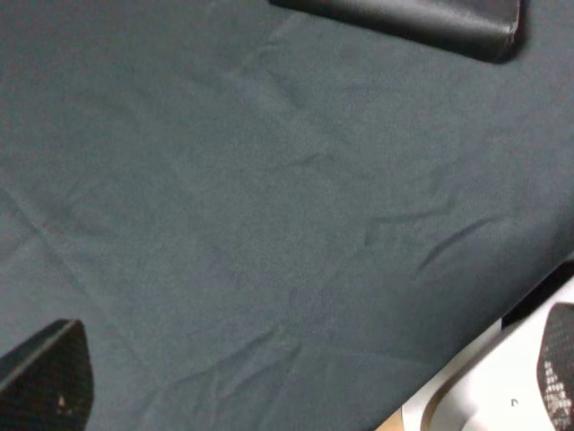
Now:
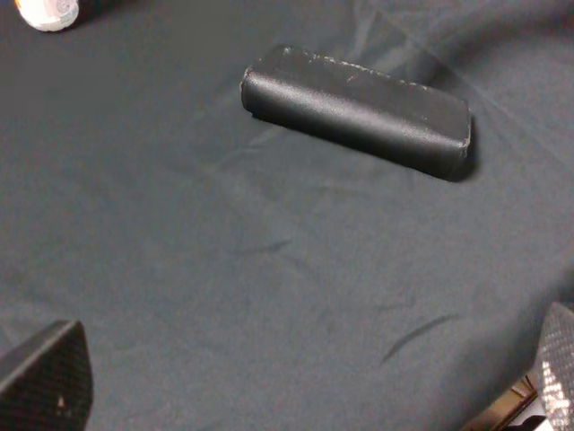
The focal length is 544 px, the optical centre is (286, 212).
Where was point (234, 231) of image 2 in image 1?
[265, 146]
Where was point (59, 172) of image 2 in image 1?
[79, 95]
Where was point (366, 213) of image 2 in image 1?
[401, 112]
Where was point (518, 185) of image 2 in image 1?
[571, 60]
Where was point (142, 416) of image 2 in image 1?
[203, 332]
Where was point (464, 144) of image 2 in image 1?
[511, 29]
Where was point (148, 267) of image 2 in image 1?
[185, 191]
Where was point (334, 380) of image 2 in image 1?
[373, 289]
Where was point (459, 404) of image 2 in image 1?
[493, 304]
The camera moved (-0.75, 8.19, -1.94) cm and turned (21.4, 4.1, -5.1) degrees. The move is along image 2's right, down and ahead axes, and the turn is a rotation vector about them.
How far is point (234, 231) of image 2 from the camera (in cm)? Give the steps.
Match in image 1: (265, 146)
Lens distortion: small
Without the rotation = (265, 146) rotated by (-21.4, -4.1, 5.1) degrees = (221, 349)
Shift in y = 349 - 231 = 118 px
Pixels from centre = 349 - 212 = 137 px
Depth = (focal length * move down - pixels from centre * move ahead) / shift = (544 * 8.19 - 137 * (-1.94)) / 118 = (4455.36 - (-265.78)) / 118 = 4721.14 / 118 = 40.0 cm
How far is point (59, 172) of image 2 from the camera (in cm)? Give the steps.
Match in image 1: (79, 95)
Lens distortion: small
Without the rotation = (79, 95) rotated by (-21.4, -4.1, 5.1) degrees = (39, 280)
Shift in y = 280 - 172 = 108 px
Pixels from centre = 280 - 212 = 68 px
Depth = (focal length * move down - pixels from centre * move ahead) / shift = (544 * 8.19 - 68 * (-1.94)) / 108 = (4455.36 - (-131.92)) / 108 = 4587.28 / 108 = 42.5 cm
